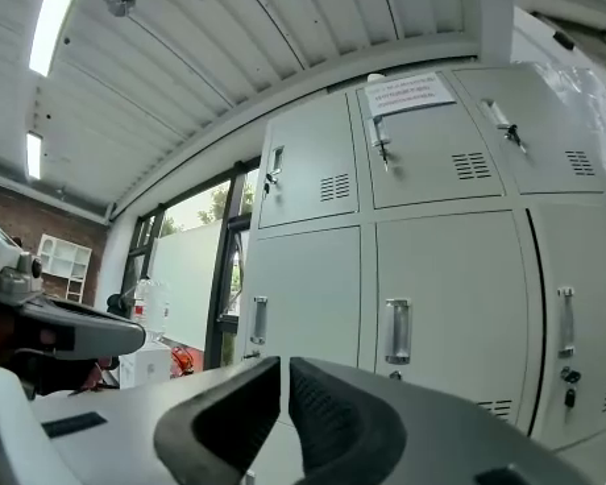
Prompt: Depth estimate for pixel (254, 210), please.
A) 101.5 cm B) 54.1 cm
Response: B

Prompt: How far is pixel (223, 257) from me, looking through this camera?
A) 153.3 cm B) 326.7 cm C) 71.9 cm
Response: A

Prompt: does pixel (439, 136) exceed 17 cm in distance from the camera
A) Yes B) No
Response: A

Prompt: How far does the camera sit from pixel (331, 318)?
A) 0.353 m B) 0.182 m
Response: A

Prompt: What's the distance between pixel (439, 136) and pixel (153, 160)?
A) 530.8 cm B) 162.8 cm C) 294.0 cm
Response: C

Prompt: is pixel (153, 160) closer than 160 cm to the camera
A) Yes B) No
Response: B

